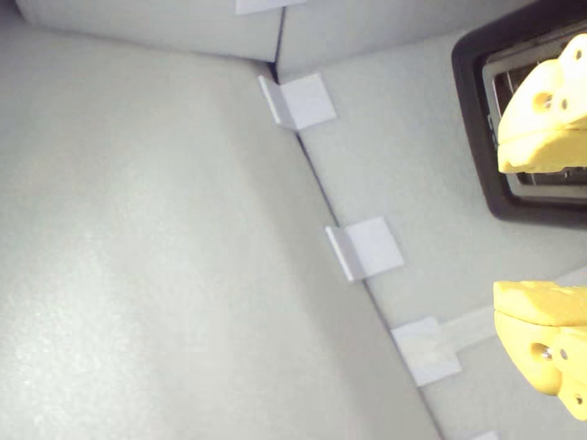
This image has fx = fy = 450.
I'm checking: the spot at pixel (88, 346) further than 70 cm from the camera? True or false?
False
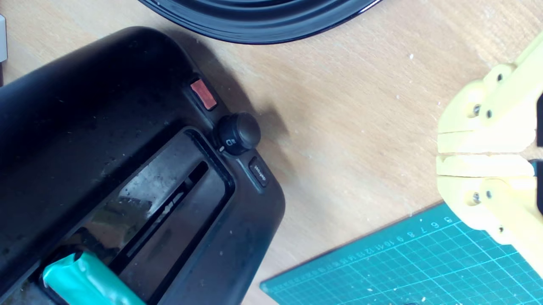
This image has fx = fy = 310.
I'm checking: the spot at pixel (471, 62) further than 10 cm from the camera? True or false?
True
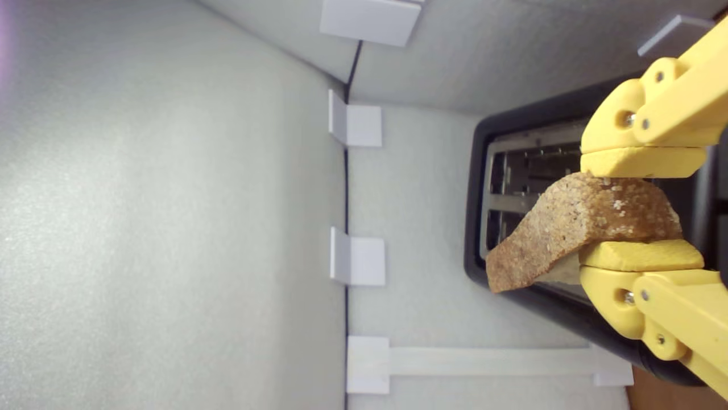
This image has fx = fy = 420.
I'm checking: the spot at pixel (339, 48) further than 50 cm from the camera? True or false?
True
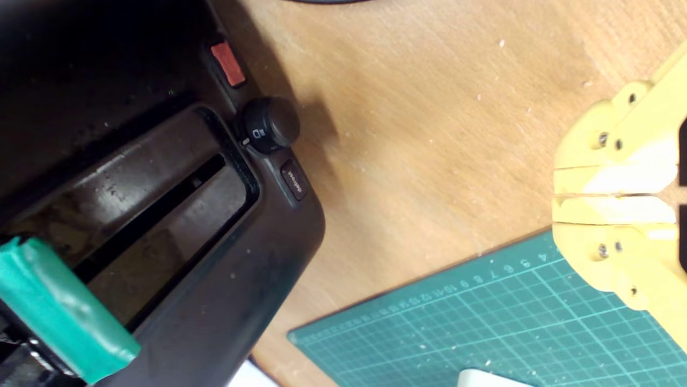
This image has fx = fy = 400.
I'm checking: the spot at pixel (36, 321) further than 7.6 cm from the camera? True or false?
True
